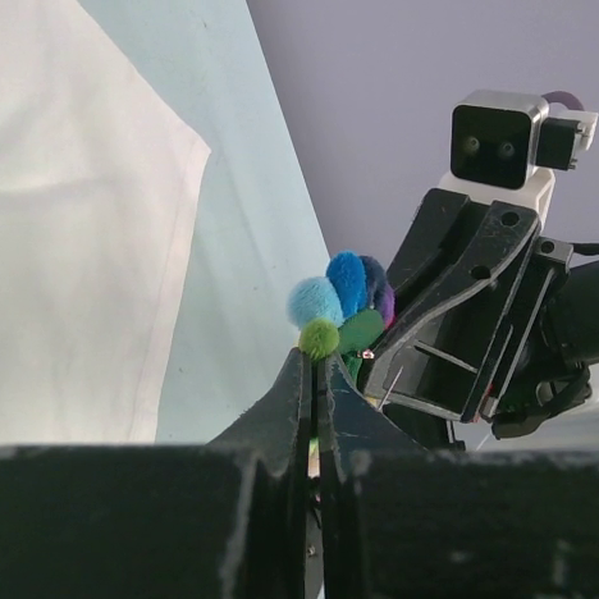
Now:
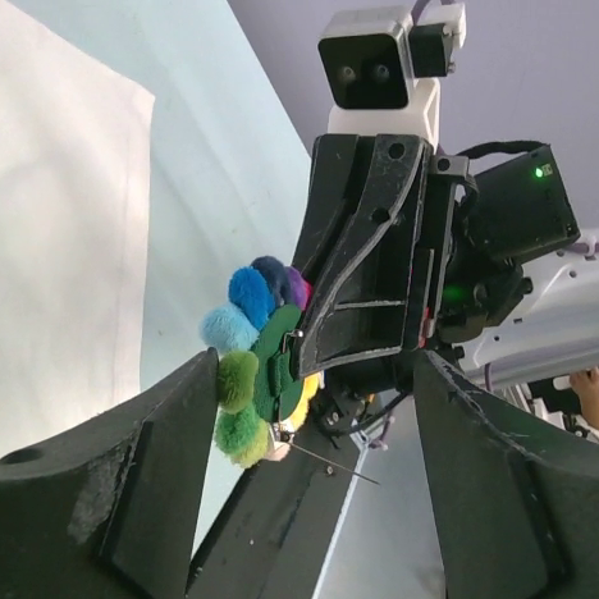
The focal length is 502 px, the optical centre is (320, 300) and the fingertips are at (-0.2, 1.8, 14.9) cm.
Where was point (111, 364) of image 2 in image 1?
[135, 390]
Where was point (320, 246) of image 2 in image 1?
[408, 281]
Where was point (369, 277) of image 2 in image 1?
[446, 333]
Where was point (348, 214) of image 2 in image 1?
[447, 263]
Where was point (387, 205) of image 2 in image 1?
[489, 265]
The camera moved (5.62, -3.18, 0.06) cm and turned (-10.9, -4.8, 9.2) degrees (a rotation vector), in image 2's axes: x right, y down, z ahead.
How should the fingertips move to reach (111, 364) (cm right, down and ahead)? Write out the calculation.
Same point in image 1: (135, 390)
Lens distortion: small
Corrected for the turn = (135, 390) rotated by (10.9, 4.8, -9.2) degrees = (193, 317)
Shift in x = 193 − 111 = 82 px
Pixels from centre = 193 − 320 = -127 px
Depth = (focal length × move right − pixels from centre × move ahead) / shift = (502 × 5.62 − (-127) × 0.06) / 82 = (2821.24 − (-7.62)) / 82 = 2828.86 / 82 = 34.5 cm
Right of the camera = (x − centre x) × depth / focal length = (111 − 320) × 34.5 / 502 = -14.4 cm
Down from the camera = (y − centre y) × depth / focal length = (364 − 300) × 34.5 / 502 = 4.4 cm
Offset = (right, down, depth) − fingertips = (-14.4, 4.4, 34.5) − (-0.2, 1.8, 14.9) = (-14.2, 2.6, 19.6) cm
Would closing now pinch that exact spot? no
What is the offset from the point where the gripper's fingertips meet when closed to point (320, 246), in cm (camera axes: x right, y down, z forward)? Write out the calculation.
Same point in image 1: (408, 281)
Lens distortion: small
Corrected for the turn = (408, 281) rotated by (10.9, 4.8, -9.2) degrees = (443, 164)
Shift in x = 443 − 320 = 123 px
Pixels from centre = 443 − 320 = 123 px
Depth = (focal length × move right − pixels from centre × move ahead) / shift = (502 × 5.62 − 123 × 0.06) / 123 = (2821.24 − 7.38) / 123 = 2813.86 / 123 = 22.9 cm
Right of the camera = (x − centre x) × depth / focal length = (320 − 320) × 22.9 / 502 = 0.0 cm
Down from the camera = (y − centre y) × depth / focal length = (246 − 300) × 22.9 / 502 = -2.5 cm
Offset = (right, down, depth) − fingertips = (0.0, -2.5, 22.9) − (-0.2, 1.8, 14.9) = (0.2, -4.3, 8.0) cm
Would closing now pinch that exact spot? no
